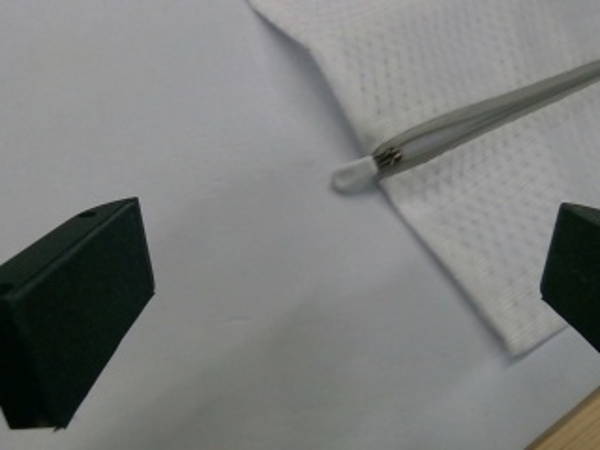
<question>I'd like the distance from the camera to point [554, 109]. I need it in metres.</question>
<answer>Estimated at 0.190m.</answer>
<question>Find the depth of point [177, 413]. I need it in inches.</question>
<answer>It's about 5.1in away.</answer>
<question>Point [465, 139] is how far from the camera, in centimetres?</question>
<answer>18.2cm, roughly.</answer>
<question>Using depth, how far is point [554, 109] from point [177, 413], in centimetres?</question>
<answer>About 20.8cm.</answer>
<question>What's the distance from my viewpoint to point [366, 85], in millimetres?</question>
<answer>Roughly 197mm.</answer>
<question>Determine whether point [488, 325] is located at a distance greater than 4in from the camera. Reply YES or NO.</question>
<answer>YES.</answer>
